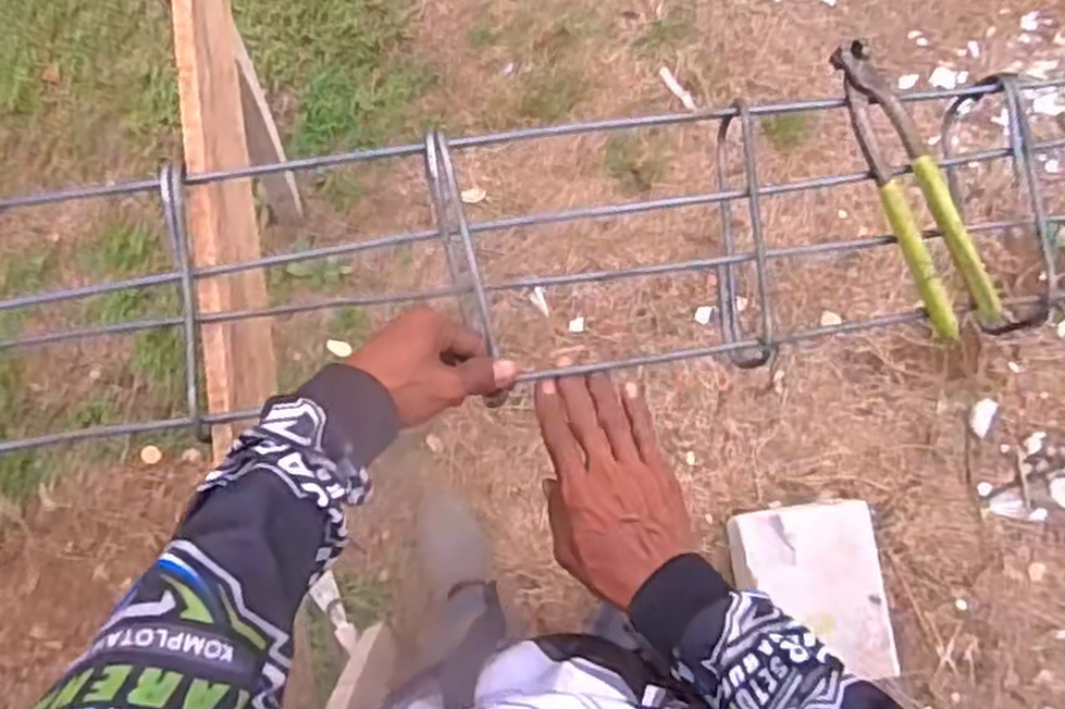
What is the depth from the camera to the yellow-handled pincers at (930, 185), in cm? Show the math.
Opposite edges: (860, 41), (981, 329)
Real span across the view ≈ 22.1 cm
Span in pixels = sqrt((981 - 860)^2 + (329 - 41)^2) = 312 px
Focal length ≈ 870 px
Distance from the camera = focal length * real span / span in pixels = 870 * 22.1 / 312 = 61.6 cm
